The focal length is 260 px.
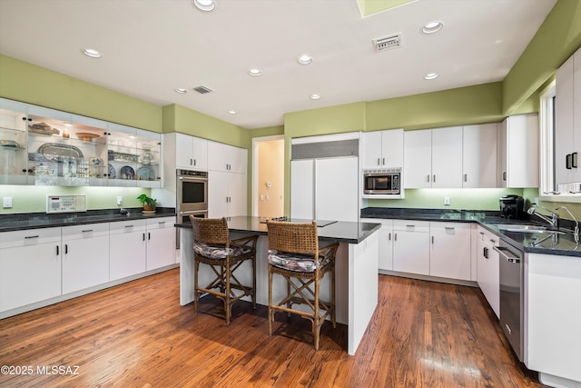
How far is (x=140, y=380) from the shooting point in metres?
1.76

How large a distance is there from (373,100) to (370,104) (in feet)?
0.23

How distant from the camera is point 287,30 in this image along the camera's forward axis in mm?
2352

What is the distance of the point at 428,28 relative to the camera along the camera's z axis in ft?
7.64

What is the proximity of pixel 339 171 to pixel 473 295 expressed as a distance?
246 centimetres

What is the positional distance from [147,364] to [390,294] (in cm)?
268

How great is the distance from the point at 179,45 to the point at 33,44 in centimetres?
144

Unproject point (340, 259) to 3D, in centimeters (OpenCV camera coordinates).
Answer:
(47, 61, 246)

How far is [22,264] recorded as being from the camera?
269 cm

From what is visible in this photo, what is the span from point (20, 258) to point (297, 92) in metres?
3.75

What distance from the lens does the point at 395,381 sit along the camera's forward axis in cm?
175

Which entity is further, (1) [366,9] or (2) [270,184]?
(2) [270,184]

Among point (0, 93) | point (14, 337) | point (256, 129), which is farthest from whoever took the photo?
point (256, 129)

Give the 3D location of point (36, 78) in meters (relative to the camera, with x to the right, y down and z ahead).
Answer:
(-2.93, -1.33, 3.02)

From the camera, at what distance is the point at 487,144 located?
3.72 m

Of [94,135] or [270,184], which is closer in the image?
[94,135]

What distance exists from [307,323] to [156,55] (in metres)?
3.15

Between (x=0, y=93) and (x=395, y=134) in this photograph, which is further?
(x=395, y=134)

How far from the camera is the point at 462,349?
2.11 metres

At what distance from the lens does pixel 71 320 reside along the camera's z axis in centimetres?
260

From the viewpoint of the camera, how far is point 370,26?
232 centimetres

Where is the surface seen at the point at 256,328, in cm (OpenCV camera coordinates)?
(-31, 124, 242)

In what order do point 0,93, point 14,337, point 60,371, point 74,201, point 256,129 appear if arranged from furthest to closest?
point 256,129, point 74,201, point 0,93, point 14,337, point 60,371
